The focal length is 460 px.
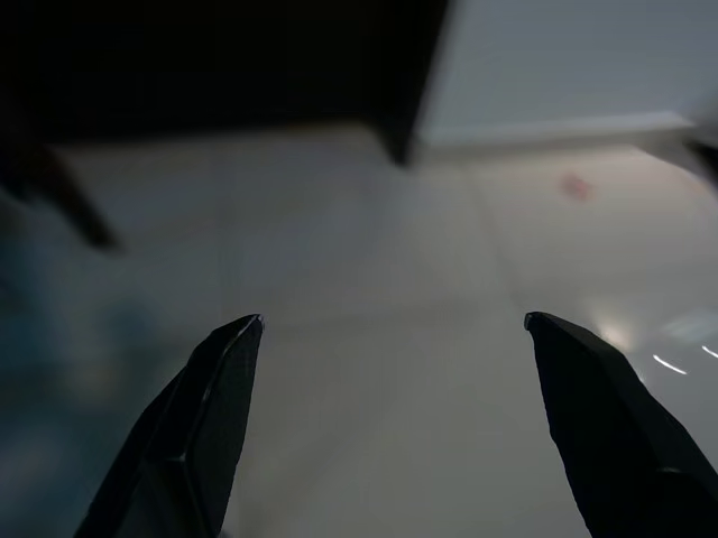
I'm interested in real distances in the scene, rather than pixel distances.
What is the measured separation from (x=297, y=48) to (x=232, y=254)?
419mm

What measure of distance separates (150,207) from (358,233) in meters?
0.402

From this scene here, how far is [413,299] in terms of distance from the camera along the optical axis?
82.8 cm

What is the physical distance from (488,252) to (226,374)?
0.845 metres

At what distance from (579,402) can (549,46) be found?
3.149 ft

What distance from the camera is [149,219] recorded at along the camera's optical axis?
86.8cm

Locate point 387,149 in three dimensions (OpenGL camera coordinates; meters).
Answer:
(0.064, 0.254, -1.020)

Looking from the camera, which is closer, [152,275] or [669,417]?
[669,417]

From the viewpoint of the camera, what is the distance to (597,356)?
84mm

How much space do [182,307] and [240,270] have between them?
0.121 m

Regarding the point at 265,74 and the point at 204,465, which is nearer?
the point at 204,465

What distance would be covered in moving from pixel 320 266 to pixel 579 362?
765 millimetres

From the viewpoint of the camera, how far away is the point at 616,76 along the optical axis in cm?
97.8

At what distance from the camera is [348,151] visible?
3.302 feet

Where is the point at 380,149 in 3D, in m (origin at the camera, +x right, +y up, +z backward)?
(0.049, 0.253, -1.019)

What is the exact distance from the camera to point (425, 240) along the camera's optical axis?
2.910ft

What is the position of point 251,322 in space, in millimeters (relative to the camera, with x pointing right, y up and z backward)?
(-25, -14, -108)

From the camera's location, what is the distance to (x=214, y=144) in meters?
0.981

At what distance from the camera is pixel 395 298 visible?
0.827m

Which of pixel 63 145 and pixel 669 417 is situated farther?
pixel 63 145

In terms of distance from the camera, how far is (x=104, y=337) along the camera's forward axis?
815 millimetres
